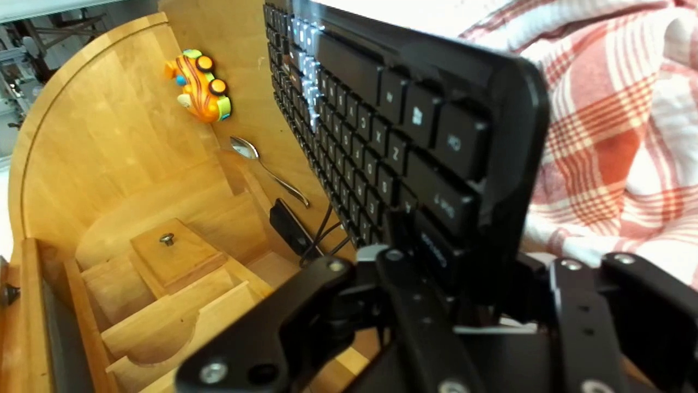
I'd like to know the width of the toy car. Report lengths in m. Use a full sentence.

The span of the toy car from edge to edge is 0.075 m.

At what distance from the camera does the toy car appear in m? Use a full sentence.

The distance between the camera and the toy car comes out to 0.661 m.

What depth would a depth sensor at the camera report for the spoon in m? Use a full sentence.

The distance from the camera to the spoon is 0.706 m.

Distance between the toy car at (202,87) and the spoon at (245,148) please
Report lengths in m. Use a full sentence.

The toy car and the spoon are 0.121 m apart.

